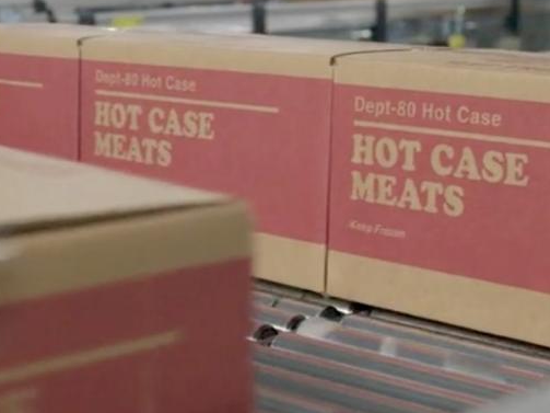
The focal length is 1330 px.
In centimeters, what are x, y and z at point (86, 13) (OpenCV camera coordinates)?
(-58, -59, 415)

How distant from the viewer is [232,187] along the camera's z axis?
1560 mm

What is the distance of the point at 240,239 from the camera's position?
0.83 metres

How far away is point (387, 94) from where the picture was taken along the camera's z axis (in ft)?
4.65

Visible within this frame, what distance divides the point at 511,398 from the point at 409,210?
21.6 inches

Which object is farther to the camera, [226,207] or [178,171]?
[178,171]

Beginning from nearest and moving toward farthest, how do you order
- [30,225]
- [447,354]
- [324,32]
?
[30,225] → [447,354] → [324,32]

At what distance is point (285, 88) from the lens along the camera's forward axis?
4.90ft

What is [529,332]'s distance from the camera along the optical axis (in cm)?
134

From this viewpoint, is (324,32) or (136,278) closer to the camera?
(136,278)

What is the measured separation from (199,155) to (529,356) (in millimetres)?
469

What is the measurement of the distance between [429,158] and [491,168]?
76mm

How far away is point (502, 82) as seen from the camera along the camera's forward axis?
132cm

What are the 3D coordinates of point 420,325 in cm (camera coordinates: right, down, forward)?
(16, 13, 143)

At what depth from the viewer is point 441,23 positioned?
506 cm

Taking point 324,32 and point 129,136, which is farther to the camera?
point 324,32

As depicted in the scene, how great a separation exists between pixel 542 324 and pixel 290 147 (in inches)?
14.1

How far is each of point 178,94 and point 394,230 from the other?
12.8 inches

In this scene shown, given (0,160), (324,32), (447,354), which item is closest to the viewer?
(0,160)

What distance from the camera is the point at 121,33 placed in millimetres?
1727

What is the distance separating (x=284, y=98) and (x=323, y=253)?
0.18m

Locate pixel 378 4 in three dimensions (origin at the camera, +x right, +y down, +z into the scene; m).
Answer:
(0.35, -0.68, 4.51)

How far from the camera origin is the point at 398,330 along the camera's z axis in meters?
1.43
